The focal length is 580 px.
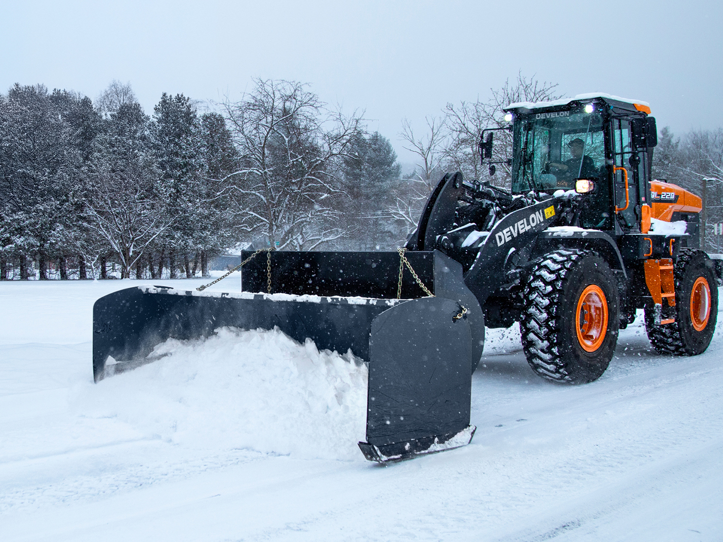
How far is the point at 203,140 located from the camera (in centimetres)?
3179

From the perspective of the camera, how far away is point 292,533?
2385 millimetres

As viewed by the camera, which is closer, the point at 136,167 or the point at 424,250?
the point at 424,250

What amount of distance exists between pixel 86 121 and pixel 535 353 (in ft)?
122

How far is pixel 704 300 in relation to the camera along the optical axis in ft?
23.1

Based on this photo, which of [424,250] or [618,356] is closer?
[424,250]

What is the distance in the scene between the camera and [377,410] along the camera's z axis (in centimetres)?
310

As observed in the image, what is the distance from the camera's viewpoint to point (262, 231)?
59.9 ft

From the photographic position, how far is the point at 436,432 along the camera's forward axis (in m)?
3.33

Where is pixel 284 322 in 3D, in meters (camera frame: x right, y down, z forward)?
(-0.57, 0.38, 4.32)

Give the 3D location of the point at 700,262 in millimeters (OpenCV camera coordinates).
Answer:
(4070, -103, 6921)

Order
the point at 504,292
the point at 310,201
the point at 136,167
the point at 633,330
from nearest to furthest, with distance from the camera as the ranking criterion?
the point at 504,292 → the point at 633,330 → the point at 310,201 → the point at 136,167

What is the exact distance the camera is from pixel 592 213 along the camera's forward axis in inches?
242

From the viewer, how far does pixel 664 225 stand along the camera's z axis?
7011mm

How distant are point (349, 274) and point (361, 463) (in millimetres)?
1951

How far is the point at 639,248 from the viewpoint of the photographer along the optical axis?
6.19m

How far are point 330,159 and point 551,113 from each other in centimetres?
1235

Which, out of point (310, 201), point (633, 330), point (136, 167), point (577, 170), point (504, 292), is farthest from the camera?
point (136, 167)

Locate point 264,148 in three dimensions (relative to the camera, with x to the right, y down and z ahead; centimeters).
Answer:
(-282, -358, 1701)

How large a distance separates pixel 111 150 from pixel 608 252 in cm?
3300

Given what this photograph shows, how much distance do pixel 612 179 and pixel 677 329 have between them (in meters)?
1.94

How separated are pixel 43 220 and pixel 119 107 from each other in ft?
43.4

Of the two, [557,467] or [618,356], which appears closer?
[557,467]
